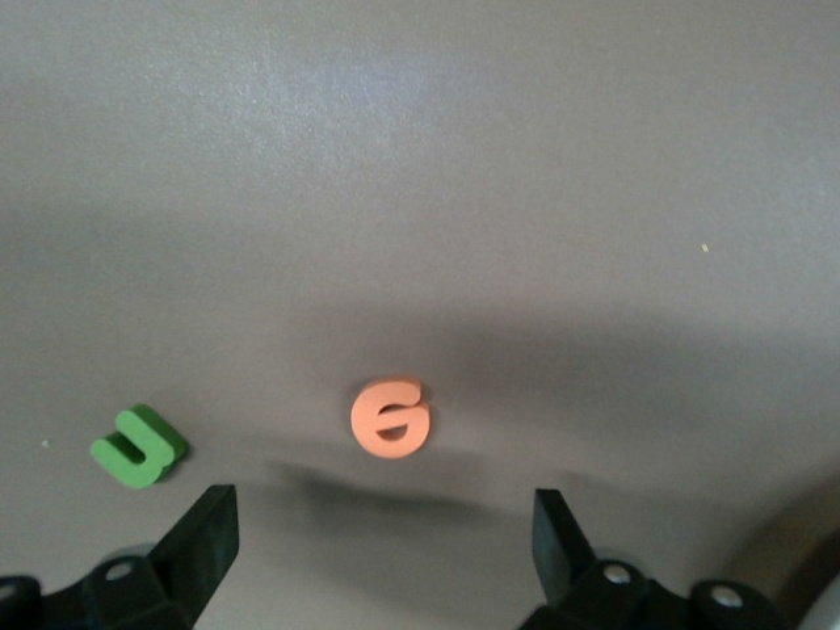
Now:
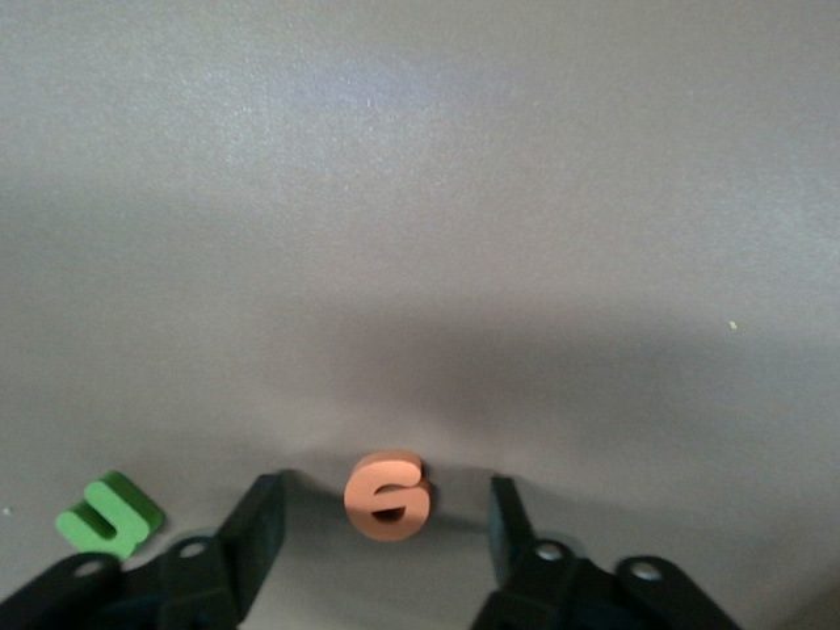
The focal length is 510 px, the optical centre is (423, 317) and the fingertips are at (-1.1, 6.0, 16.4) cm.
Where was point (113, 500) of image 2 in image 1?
[142, 428]
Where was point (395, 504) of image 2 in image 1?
[398, 423]
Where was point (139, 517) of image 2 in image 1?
[166, 444]
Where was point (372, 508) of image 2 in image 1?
[376, 427]
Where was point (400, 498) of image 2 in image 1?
[402, 417]
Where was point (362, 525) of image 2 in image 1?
[368, 443]
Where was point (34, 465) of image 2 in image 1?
[69, 399]
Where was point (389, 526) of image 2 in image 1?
[392, 444]
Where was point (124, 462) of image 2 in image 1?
[150, 394]
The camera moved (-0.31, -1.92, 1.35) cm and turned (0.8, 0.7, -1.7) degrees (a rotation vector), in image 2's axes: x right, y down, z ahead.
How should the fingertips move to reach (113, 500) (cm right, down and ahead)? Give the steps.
In image 1: (142, 428)
Lens distortion: small
With the camera's turn undone = (142, 428) rotated by (-0.8, -0.7, 1.7) degrees = (130, 428)
Disparity in y = 428 - 500 = -72 px
Pixels from centre = 428 - 317 = 111 px
Depth = (focal length · move down - pixels from centre · move ahead) / disparity = (510 · (-1.92) - 111 · 1.35) / (-72) = (-979.2 - 149.85) / (-72) = -1129.05 / (-72) = 15.7 cm
Right of the camera ≈ -9.7 cm
Down from the camera ≈ 5.7 cm
From the fingertips = (right, down, depth) - fingertips = (-9.7, 5.7, 15.7) - (-1.1, 6.0, 16.4) = (-8.6, -0.3, -0.7) cm
If I closed now, would that point be between the fingertips? no
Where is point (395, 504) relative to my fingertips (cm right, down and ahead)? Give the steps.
In image 1: (398, 423)
Lens distortion: small
With the camera's turn undone = (398, 423) rotated by (-0.8, -0.7, 1.7) degrees = (388, 430)
Disparity in y = 430 - 504 = -74 px
Pixels from centre = 430 - 317 = 113 px
Depth = (focal length · move down - pixels from centre · move ahead) / disparity = (510 · (-1.92) - 113 · 1.35) / (-74) = (-979.2 - 152.55) / (-74) = -1131.75 / (-74) = 15.3 cm
Right of the camera = (x - centre x) · depth / focal length = (395 - 423) · 15.3 / 510 = -0.8 cm
Down from the camera = (y - centre y) · depth / focal length = (504 - 317) · 15.3 / 510 = 5.6 cm
From the fingertips = (right, down, depth) - fingertips = (-0.8, 5.6, 15.3) - (-1.1, 6.0, 16.4) = (0.3, -0.4, -1.1) cm
If I closed now, would that point be between the fingertips? yes
